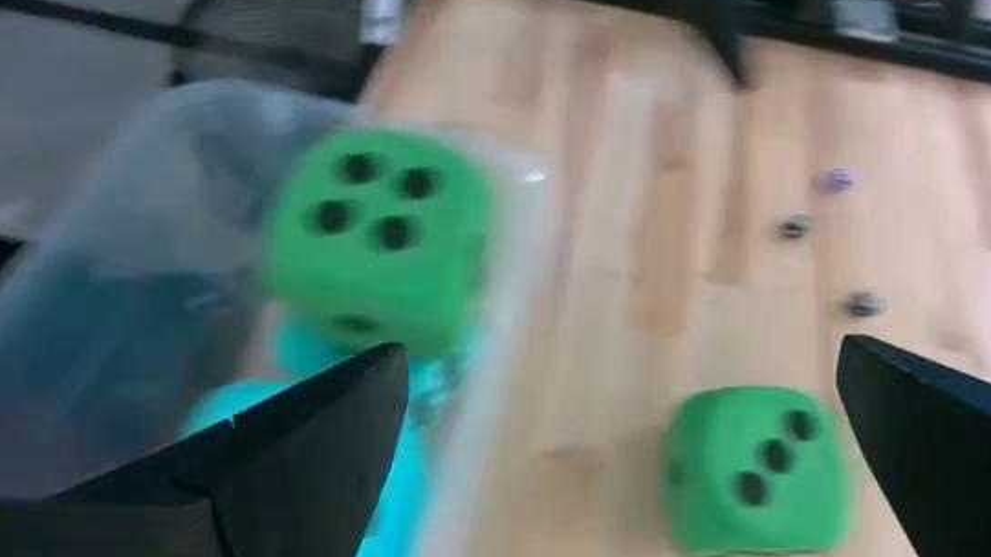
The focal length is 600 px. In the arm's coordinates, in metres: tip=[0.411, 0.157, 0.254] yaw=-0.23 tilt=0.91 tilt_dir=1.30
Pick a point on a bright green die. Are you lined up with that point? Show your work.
Bright green die: at (757, 477)
Where the gripper would land, going straight down: (576, 551)
Error right in the image ~ 0.084 m
Error up in the image ~ 0.026 m
Image right, in the arm's axes = (cos(yaw), sin(yaw)) = (cos(-0.23), sin(-0.23)) = (0.974, -0.228)
Image up, in the arm's axes = (-sin(yaw), cos(yaw)) = (0.228, 0.974)
Move = error right * image right + error up * image up = 0.084 * (0.974, -0.228) + 0.026 * (0.228, 0.974) = (0.088, 0.006) m
Target = tip + move = (0.411, 0.157) + (0.088, 0.006) = (0.499, 0.163) m
Distance to move = sqrt(0.088**2 + 0.006**2) = 0.088 m
Lined up (within 0.02 m)? 0.088 >= 0.02, so no
